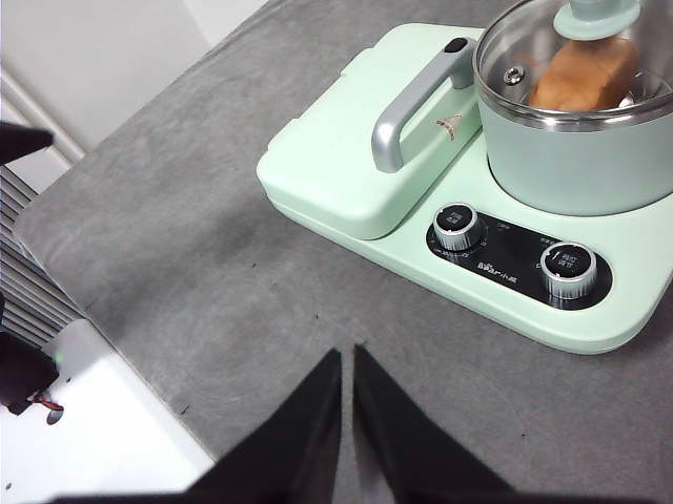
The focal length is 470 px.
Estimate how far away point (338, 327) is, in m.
0.422
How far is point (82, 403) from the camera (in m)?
0.470
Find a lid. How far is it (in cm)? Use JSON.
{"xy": [522, 41], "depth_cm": 34.0}
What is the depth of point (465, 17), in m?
0.661
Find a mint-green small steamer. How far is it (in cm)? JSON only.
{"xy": [321, 173], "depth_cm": 42.0}
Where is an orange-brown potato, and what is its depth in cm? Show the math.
Pixel: (590, 76)
Edges: (541, 77), (636, 71)
Size in the image = √((636 - 541)² + (77 - 71)²) = 95 px
Physical size ≈ 6.0 cm
Depth = focal length × physical size / size in the image = 470 × 6.0 / 95 = 29.7 cm
